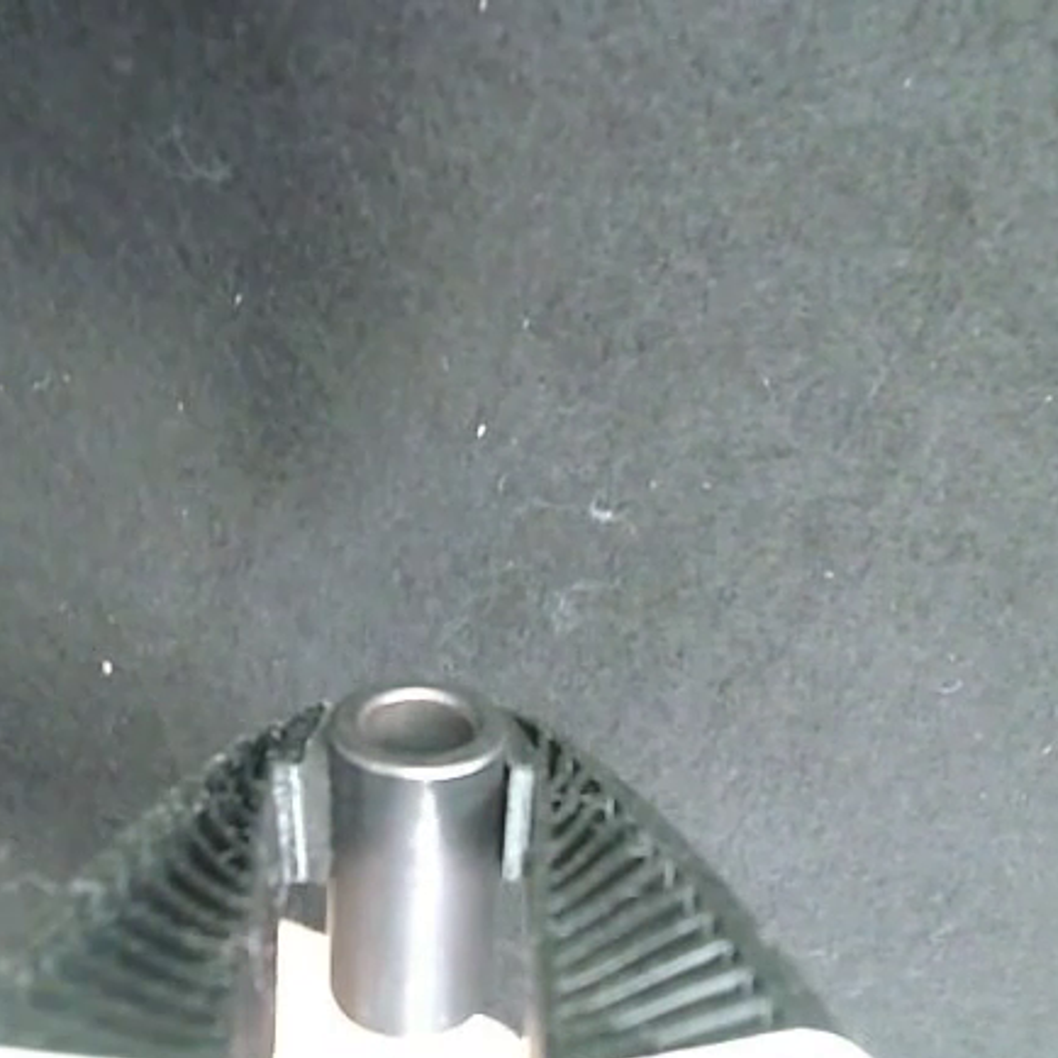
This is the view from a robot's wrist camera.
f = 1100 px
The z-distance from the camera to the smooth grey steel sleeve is 0.12 m.
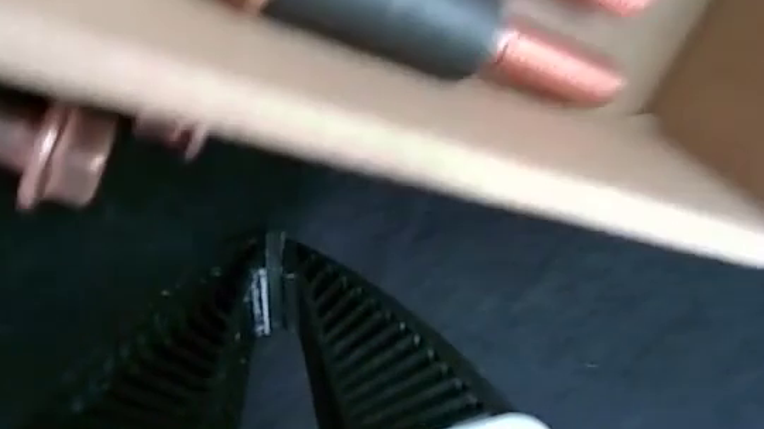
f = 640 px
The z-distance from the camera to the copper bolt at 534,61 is 0.13 m.
